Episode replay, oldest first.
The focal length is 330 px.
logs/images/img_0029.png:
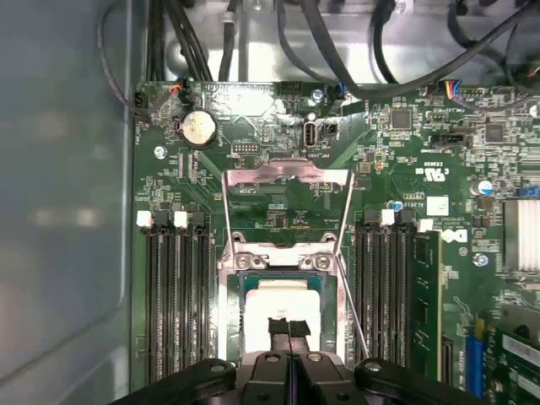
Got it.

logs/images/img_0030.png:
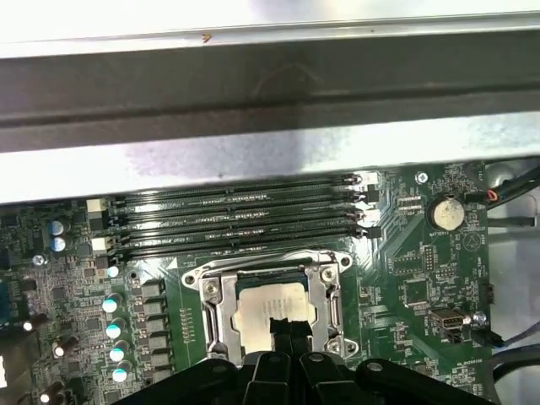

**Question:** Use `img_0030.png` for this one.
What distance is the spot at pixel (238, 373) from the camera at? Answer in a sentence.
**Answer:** I'd estimate 4.3 inches.

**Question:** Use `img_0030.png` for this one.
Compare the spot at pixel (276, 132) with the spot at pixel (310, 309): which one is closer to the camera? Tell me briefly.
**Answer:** the spot at pixel (276, 132)

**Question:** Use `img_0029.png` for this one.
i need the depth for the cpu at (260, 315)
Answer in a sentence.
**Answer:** That's 7.6 inches.

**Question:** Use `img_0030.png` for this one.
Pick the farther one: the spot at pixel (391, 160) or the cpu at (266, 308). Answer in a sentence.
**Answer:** The cpu at (266, 308) is farther.

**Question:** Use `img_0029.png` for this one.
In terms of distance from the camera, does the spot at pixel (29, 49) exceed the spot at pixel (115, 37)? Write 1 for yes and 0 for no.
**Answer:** 0

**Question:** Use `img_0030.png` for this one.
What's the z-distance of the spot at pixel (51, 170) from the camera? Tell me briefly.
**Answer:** Looks like 1.8 inches.

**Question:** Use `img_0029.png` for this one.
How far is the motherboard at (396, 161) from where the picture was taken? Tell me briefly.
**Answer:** Maybe 8.1 inches.

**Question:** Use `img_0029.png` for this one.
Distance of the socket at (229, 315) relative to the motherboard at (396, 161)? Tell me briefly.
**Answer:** approx 5.5 inches

